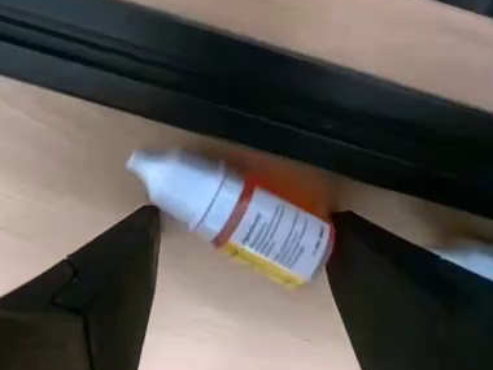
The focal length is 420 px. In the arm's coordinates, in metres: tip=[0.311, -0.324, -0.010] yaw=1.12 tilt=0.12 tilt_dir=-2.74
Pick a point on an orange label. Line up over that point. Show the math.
Orange label: at (239, 222)
Going straight down, the gripper lands at: (245, 224)
Error right in the picture ≈ -0.002 m
Error up in the picture ≈ 0.008 m
Picture right, in the arm's axes = (cos(yaw), sin(yaw)) = (cos(1.12), sin(1.12)) = (0.436, 0.900)
Picture up, in the arm's axes = (-sin(yaw), cos(yaw)) = (-0.900, 0.436)
Move = error right * picture right + error up * picture up = -0.002 * (0.436, 0.900) + 0.008 * (-0.900, 0.436) = (-0.008, 0.002) m
Goal = tip + move = (0.311, -0.324) + (-0.008, 0.002) = (0.303, -0.322) m
Distance to move = sqrt((-0.008)^2 + 0.002^2) = 0.008 m
Already lined up (within 0.02 m)? 0.008 < 0.02, so yes
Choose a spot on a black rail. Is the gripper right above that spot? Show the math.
Black rail: at (180, 64)
Going straight down, the gripper lands at: (245, 224)
Error right in the picture ≈ -0.014 m
Error up in the picture ≈ 0.041 m
Picture right, in the arm's axes = (cos(yaw), sin(yaw)) = (cos(1.12), sin(1.12)) = (0.436, 0.900)
Picture up, in the arm's axes = (-sin(yaw), cos(yaw)) = (-0.900, 0.436)
Move = error right * picture right + error up * picture up = -0.014 * (0.436, 0.900) + 0.041 * (-0.900, 0.436) = (-0.043, 0.005) m
Goal = tip + move = (0.311, -0.324) + (-0.043, 0.005) = (0.268, -0.319) m
Distance to move = sqrt((-0.043)^2 + 0.005^2) = 0.043 m
Lined up (within 0.02 m)? 0.043 >= 0.02, so no
